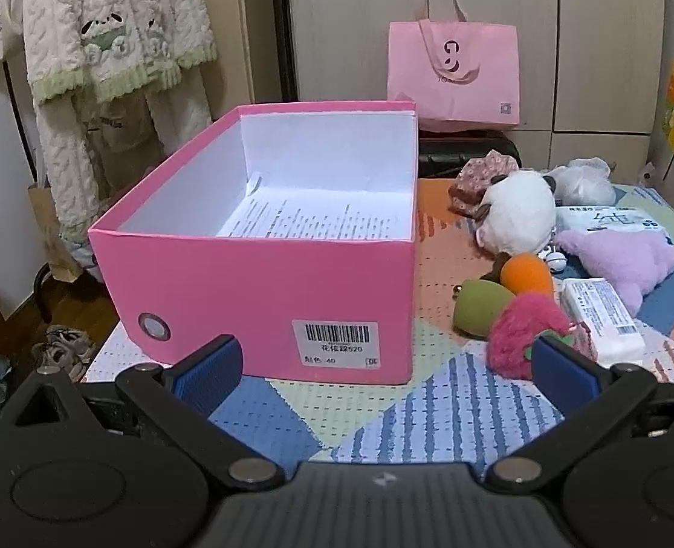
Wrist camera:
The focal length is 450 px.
is the spot at pixel x=124, y=340 behind the spot at pixel x=489, y=49 depth-wise
(Y/N) -> N
Between the spot at pixel x=93, y=230 and the spot at pixel x=10, y=226, which is at greater depth? Answer in a sentence. -> The spot at pixel x=10, y=226 is more distant.
Compute the depth difference, the spot at pixel x=572, y=138 minus the spot at pixel x=299, y=230. (Unit: inches) Tell me briefly. -> 26.4 inches, approximately.
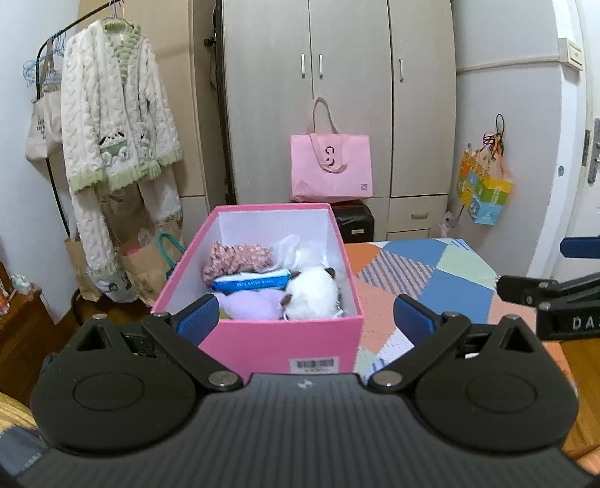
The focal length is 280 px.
is the spot at pixel x=128, y=256 behind the spot at pixel x=140, y=210 depth-wise
(Y/N) -> N
Between the spot at pixel x=417, y=135 and the spot at pixel x=294, y=306, which is at greater depth? Answer in a sentence. -> The spot at pixel x=417, y=135 is more distant.
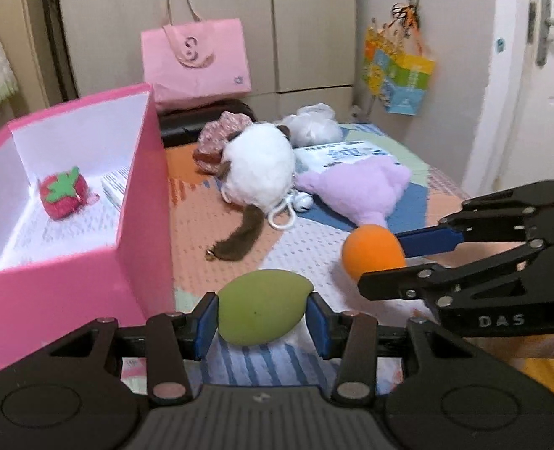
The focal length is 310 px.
is the spot at pixel x=404, y=223 behind the spot at pixel x=369, y=256 depth-wise
(Y/N) -> Y
Between the spot at pixel x=246, y=364 and the spot at pixel x=290, y=263, which is at greater depth? Answer in a sentence. -> The spot at pixel x=290, y=263 is more distant.
